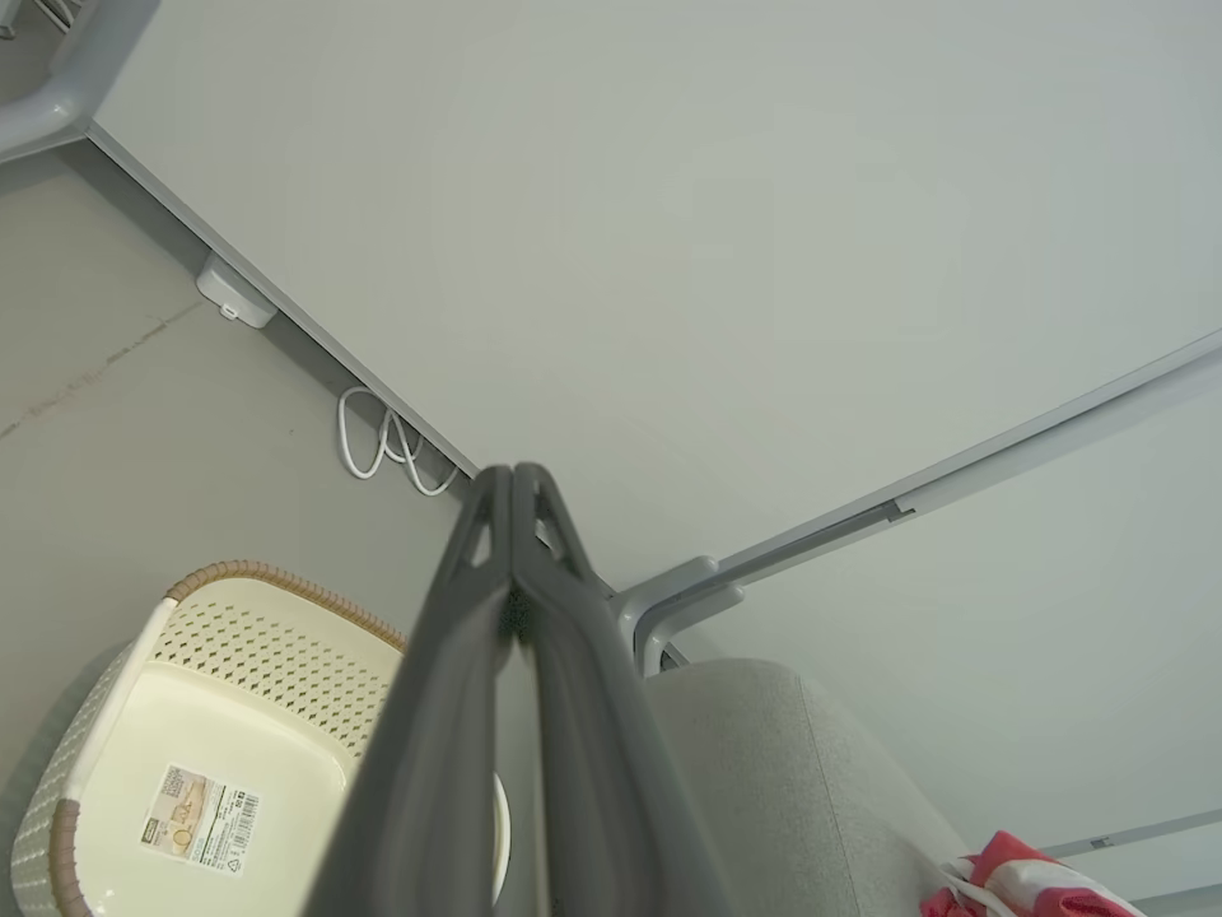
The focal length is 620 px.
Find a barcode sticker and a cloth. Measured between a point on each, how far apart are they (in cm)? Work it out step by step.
Barcode sticker: at (204, 810), depth ≈ 45.7 cm
Cloth: at (1007, 883), depth ≈ 47.0 cm
Gap in the image plane ≈ 62.5 cm
Depth gap = 47.0 − 45.7 = 1.3 cm
Distance = √(gap in the image plane² + depth gap²) = √(62.5² + 1.3²) = 62.5 cm
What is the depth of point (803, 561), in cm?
90.6
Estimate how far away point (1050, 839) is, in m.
1.251
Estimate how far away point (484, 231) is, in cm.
66.3
